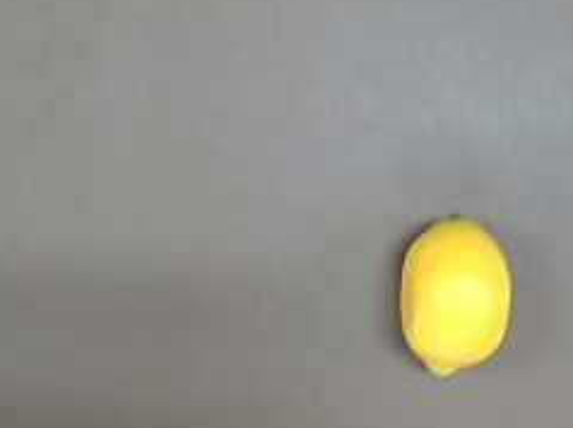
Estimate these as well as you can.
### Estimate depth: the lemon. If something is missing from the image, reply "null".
20.0 inches.

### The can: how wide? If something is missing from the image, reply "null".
null

